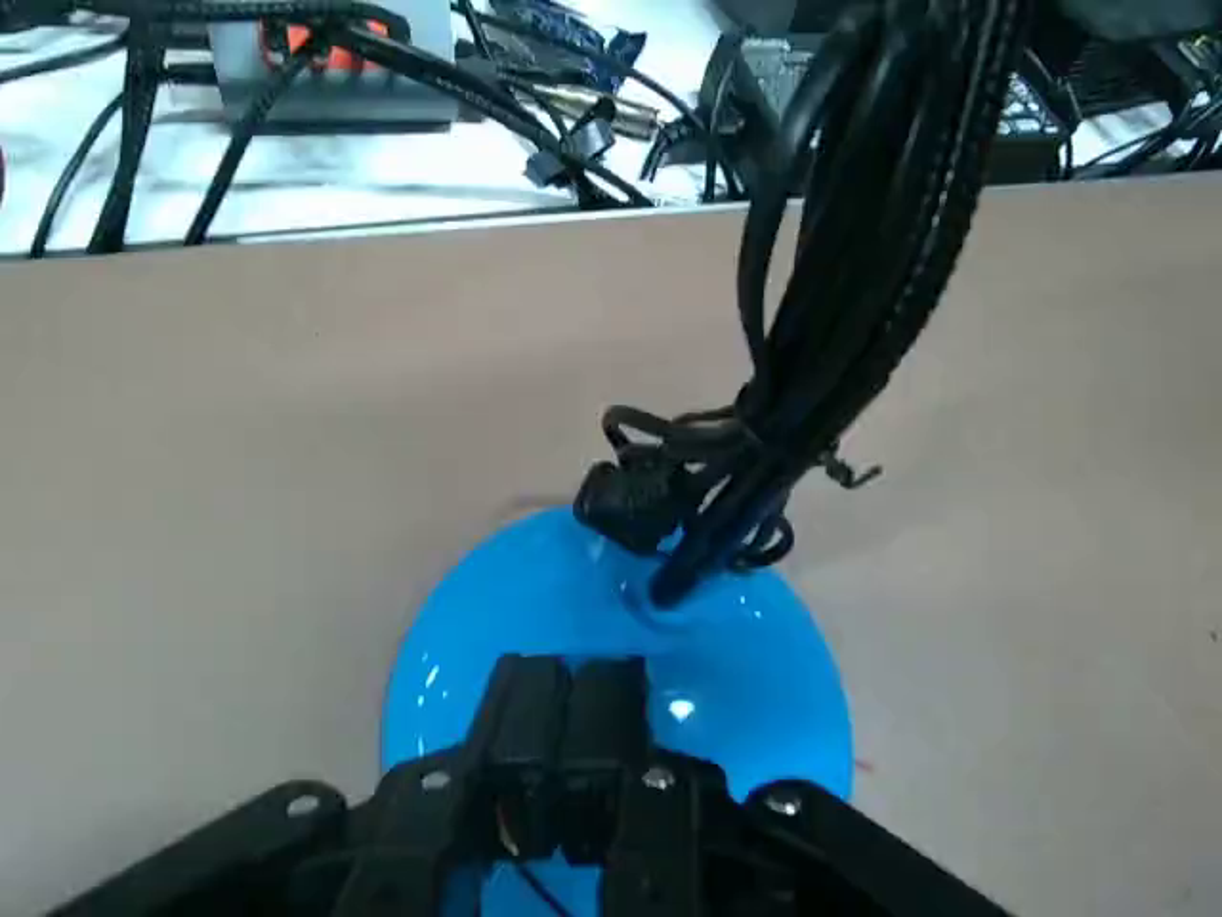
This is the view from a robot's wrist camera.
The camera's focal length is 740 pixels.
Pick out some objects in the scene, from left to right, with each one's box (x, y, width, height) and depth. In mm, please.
black cable bundle: [86, 15, 80, 239], 240 mm
gray metal box: [210, 0, 248, 130], 308 mm
blue plate: [382, 508, 471, 407], 229 mm
black cable bundle: [575, 0, 454, 606], 100 mm

